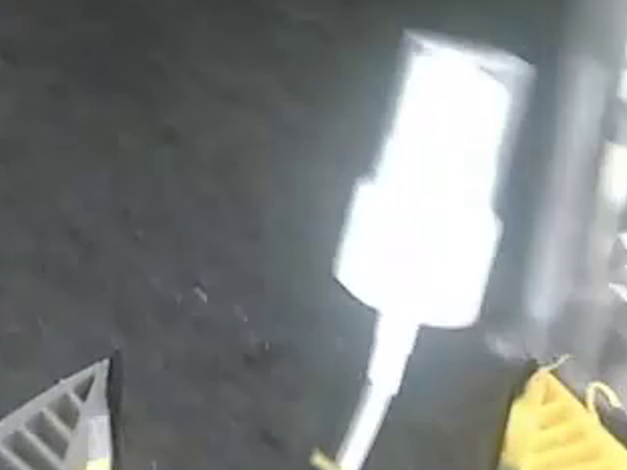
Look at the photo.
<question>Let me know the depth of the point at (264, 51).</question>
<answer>15.1 centimeters</answer>
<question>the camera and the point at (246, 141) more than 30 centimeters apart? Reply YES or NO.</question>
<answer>NO</answer>
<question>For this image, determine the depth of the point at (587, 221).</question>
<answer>16.2 centimeters</answer>
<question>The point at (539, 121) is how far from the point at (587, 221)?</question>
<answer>2.0 centimeters</answer>
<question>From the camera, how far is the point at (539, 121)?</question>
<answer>15.7 centimeters</answer>
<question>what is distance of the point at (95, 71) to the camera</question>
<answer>15.1 centimeters</answer>
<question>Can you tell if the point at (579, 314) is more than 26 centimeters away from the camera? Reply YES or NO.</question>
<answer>NO</answer>
